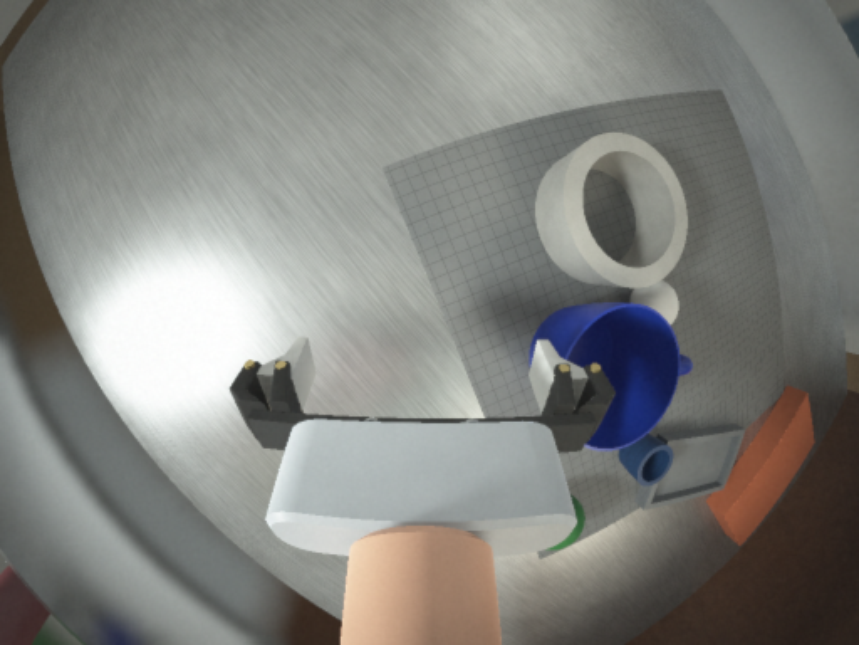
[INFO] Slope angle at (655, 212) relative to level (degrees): 90 deg
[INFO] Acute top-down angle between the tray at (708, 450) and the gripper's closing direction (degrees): 4 deg
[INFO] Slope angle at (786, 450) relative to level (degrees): 1 deg
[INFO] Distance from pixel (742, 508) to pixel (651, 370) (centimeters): 29.4 cm
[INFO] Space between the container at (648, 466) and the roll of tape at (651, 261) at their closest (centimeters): 13.3 cm
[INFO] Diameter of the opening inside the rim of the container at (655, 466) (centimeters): 3.0 cm
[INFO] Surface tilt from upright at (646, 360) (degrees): 7 deg
